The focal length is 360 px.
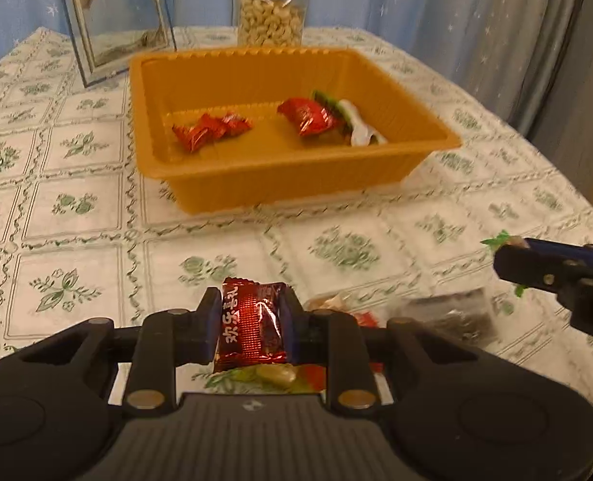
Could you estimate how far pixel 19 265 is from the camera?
0.20 m

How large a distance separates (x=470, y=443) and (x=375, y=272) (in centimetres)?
21.5

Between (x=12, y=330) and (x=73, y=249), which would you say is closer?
(x=12, y=330)

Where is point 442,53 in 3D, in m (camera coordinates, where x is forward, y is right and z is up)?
(0.899, 0.449, 0.534)

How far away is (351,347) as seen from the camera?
8.5cm

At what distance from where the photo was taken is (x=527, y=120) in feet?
3.89

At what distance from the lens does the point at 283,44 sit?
464 mm

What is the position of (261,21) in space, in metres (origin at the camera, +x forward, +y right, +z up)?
(0.438, -0.042, 0.306)

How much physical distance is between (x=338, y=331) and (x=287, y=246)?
0.17m

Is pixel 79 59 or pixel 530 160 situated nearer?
pixel 79 59

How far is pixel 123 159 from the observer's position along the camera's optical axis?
30.3 centimetres

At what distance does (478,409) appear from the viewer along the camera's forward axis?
5.7 centimetres

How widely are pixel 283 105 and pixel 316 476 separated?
363 millimetres

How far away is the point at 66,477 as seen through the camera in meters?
0.04

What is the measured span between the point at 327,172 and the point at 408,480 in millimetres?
247

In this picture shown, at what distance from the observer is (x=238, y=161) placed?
0.23 m
